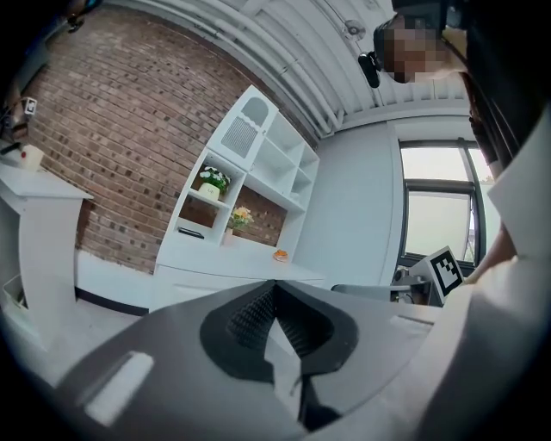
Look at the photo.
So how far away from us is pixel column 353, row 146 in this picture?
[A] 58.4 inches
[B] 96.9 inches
A

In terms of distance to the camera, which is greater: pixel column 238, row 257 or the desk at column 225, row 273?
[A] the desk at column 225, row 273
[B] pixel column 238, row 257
B

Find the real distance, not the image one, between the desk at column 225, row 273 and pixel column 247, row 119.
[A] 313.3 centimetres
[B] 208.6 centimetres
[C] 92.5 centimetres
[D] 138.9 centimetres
C

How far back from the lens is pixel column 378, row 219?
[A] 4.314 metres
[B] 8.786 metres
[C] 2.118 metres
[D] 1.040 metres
D

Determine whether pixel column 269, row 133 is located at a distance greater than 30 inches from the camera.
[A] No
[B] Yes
B

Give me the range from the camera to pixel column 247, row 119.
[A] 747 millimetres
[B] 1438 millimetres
A

